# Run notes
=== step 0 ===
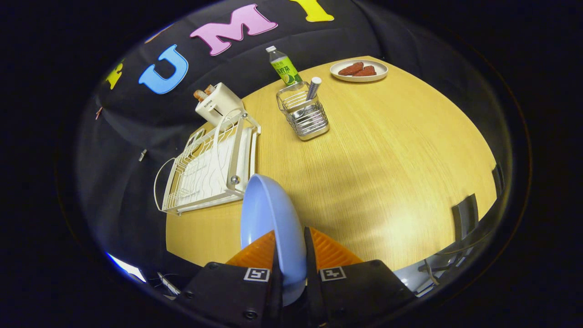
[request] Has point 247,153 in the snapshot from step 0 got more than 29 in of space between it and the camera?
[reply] No.
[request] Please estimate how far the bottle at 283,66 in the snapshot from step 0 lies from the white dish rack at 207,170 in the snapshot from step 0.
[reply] Roughly 17.3 in.
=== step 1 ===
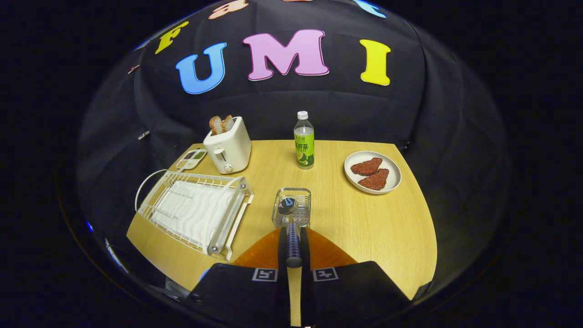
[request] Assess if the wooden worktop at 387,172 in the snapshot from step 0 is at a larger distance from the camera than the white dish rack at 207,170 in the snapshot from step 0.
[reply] No.
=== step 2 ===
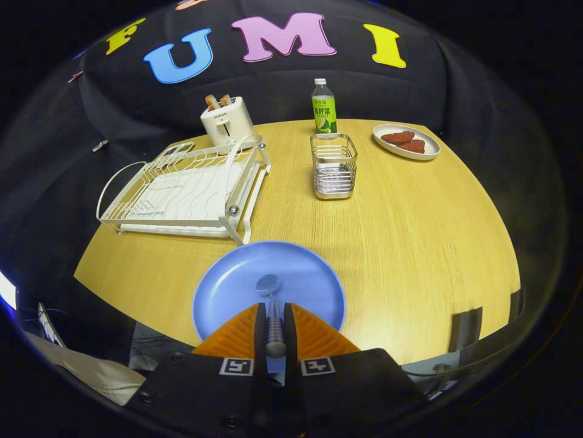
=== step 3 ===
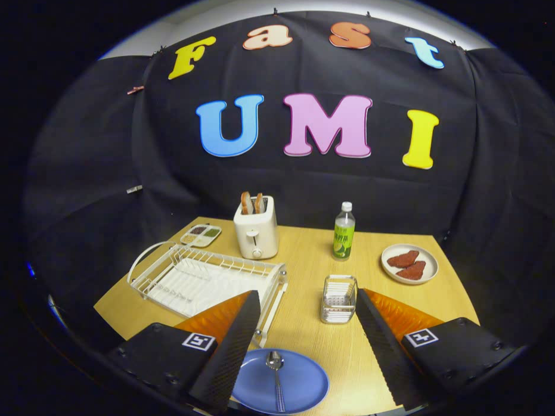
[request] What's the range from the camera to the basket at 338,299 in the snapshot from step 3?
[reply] Roughly 16.0 in.
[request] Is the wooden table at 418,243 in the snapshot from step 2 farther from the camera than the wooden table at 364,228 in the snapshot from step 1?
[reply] No.
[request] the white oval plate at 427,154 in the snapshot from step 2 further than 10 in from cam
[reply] Yes.
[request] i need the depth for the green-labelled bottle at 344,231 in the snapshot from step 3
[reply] Roughly 20.8 in.
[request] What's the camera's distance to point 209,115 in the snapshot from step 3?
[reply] Roughly 30.2 in.
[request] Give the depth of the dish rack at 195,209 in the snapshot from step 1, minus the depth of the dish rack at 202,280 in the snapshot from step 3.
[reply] -5.3 in.
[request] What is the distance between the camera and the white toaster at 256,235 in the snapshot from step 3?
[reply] Roughly 22.6 in.
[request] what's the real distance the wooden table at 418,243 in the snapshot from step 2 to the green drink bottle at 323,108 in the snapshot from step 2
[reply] Roughly 16.5 in.
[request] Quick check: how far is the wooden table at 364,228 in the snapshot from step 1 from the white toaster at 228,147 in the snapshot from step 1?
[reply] Roughly 18.4 in.
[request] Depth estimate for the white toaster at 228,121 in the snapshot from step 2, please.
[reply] Roughly 17.1 in.
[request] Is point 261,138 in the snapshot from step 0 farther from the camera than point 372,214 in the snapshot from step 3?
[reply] No.
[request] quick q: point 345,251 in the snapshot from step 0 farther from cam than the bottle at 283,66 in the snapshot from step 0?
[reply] No.
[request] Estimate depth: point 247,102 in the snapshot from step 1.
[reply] Roughly 24.3 in.
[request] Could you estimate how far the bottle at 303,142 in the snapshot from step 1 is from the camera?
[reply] Roughly 16.7 in.
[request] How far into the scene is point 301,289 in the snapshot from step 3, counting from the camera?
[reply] Roughly 18.7 in.
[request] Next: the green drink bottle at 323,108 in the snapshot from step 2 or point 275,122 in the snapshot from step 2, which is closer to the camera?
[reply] The green drink bottle at 323,108 in the snapshot from step 2.
